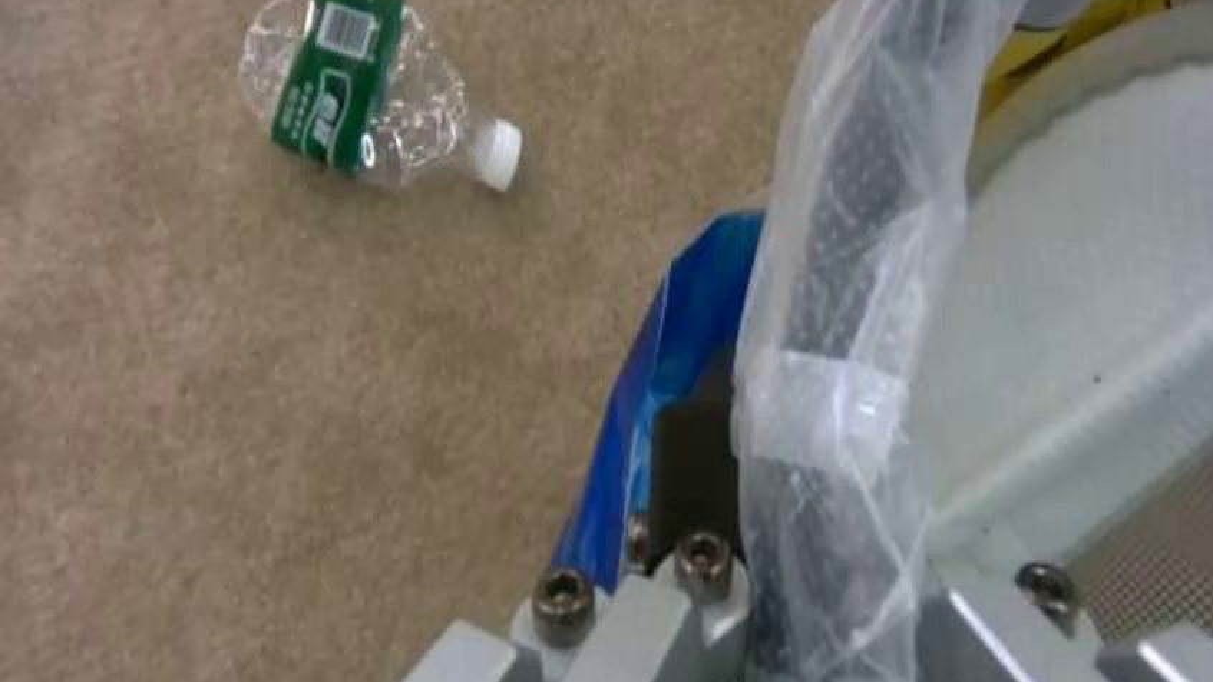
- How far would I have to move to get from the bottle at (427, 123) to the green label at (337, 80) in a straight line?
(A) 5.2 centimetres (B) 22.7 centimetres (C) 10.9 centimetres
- (A)
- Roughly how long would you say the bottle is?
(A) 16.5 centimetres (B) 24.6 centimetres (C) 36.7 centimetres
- (A)
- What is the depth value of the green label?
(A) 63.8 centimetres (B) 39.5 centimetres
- (B)
